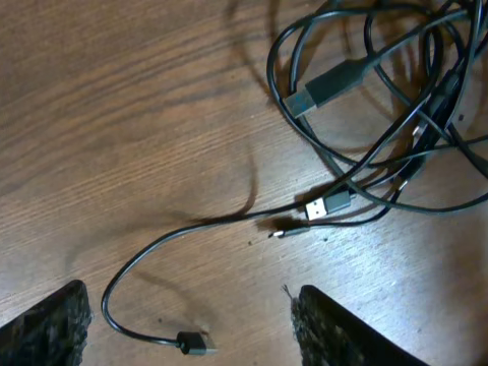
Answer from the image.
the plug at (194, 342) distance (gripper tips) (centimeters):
13.6
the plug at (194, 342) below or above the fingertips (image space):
below
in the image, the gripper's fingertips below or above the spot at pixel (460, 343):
above
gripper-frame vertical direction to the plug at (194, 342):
down
